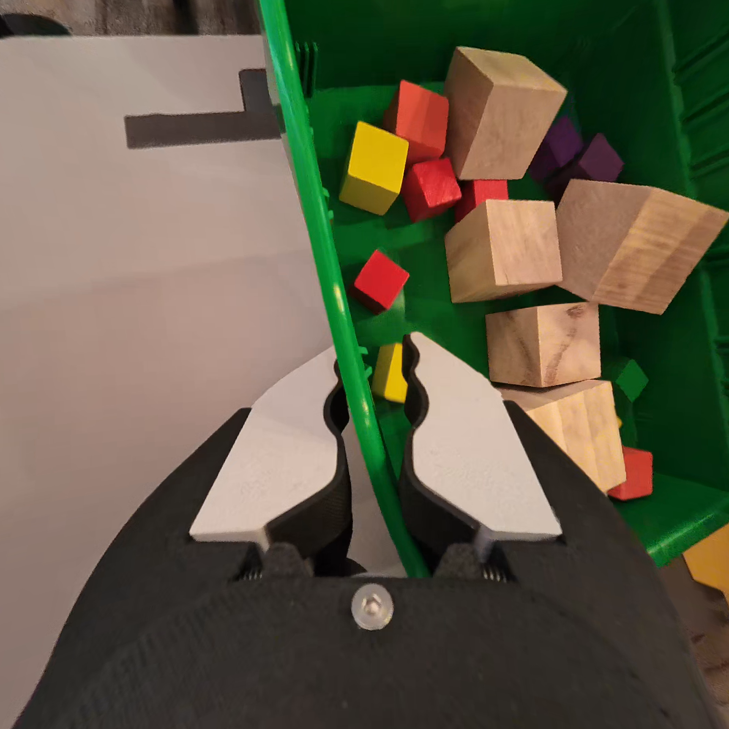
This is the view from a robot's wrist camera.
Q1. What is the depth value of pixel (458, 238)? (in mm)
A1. 172

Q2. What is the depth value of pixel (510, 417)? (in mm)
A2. 87

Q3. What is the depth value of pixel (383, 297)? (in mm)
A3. 158

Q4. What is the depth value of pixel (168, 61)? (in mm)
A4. 429

